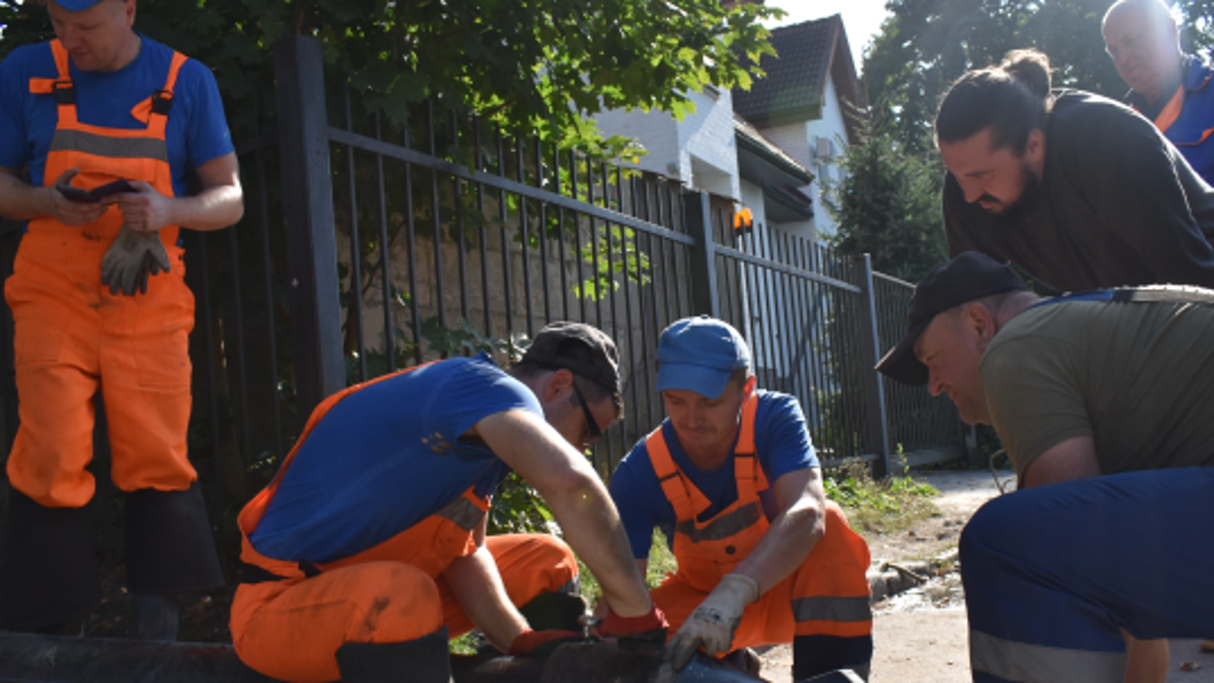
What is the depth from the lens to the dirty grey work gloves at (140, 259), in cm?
268.0
